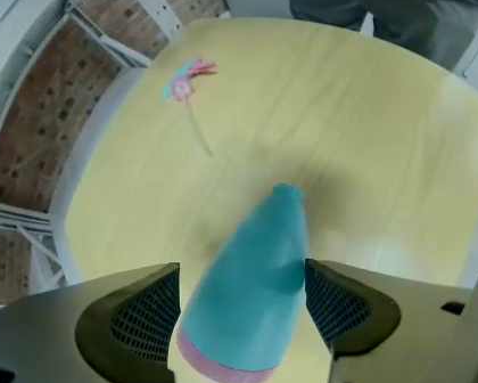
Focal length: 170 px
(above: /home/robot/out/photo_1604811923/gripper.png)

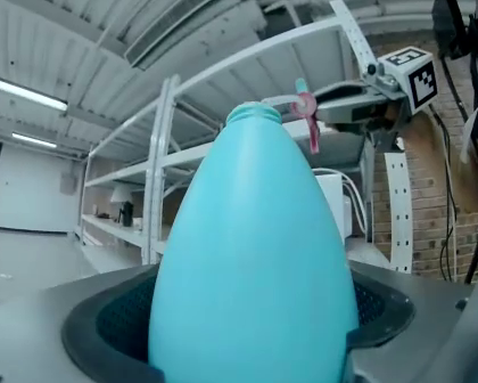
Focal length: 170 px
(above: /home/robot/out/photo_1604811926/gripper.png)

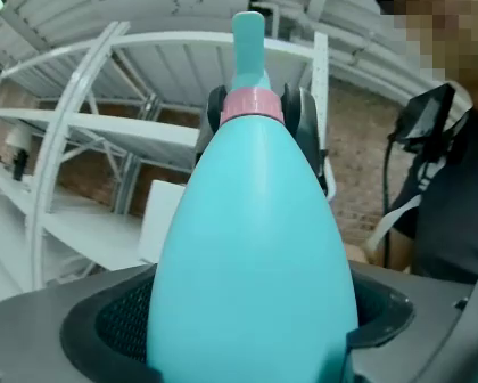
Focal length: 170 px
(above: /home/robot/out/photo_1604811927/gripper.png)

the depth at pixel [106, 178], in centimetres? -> 117.0 centimeters
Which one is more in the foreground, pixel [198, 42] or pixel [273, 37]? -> Pixel [198, 42]
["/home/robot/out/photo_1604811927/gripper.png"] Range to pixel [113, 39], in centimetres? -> 54.1 centimeters
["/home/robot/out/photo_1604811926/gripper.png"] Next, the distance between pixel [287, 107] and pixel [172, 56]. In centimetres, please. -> 123.7 centimeters
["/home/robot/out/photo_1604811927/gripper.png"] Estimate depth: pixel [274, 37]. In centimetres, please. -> 96.2 centimeters
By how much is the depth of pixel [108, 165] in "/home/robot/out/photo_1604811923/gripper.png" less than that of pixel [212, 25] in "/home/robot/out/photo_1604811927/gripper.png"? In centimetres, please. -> 71.6 centimeters
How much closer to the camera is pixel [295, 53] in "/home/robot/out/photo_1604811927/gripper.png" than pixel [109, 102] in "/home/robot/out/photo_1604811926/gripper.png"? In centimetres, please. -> 190.4 centimeters
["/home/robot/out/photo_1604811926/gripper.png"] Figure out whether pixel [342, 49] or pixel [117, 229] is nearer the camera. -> Pixel [342, 49]
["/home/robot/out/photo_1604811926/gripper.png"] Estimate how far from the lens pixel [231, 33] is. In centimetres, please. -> 105.9 centimeters
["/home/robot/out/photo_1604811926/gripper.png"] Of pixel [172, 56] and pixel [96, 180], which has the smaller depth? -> Pixel [172, 56]
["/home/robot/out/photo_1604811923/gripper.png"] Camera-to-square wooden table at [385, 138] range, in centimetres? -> 14.7 centimeters
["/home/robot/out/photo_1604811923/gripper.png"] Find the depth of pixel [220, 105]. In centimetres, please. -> 21.8 centimeters
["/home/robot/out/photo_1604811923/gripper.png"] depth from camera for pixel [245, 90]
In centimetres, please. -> 21.1 centimeters
